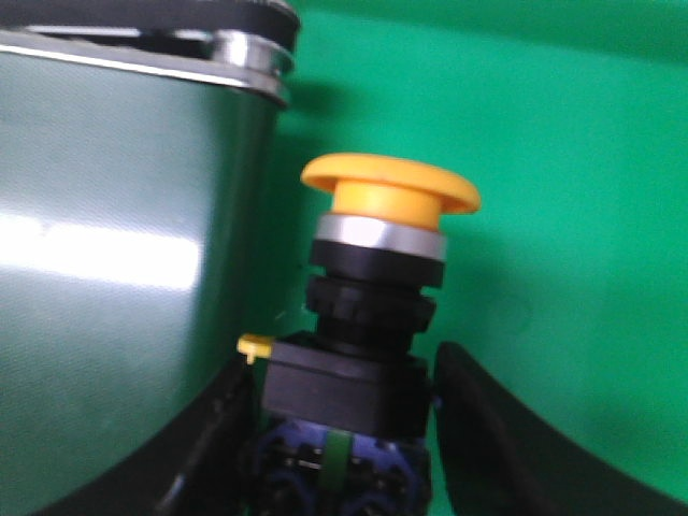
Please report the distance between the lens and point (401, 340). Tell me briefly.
Somewhere near 10.3 centimeters.

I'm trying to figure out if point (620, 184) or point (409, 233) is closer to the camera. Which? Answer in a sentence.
Point (409, 233) sits closer.

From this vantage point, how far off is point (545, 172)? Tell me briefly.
Approximately 22.7 centimeters.

